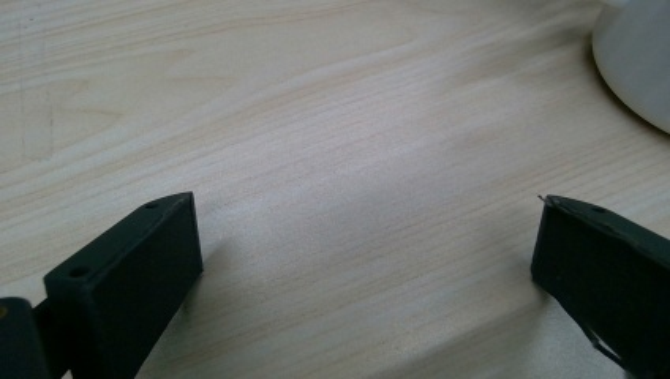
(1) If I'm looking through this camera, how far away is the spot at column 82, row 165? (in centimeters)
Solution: Around 10.7 centimeters.
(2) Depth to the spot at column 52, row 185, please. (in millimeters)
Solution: Around 104 millimeters.
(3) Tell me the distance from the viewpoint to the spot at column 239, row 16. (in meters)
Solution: Around 0.140 meters.
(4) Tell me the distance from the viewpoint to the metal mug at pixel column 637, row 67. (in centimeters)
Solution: Around 10.6 centimeters.
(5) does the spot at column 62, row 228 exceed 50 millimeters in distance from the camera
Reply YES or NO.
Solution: YES.
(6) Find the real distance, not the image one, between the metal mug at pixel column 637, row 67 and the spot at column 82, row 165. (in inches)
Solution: Around 7.0 inches.
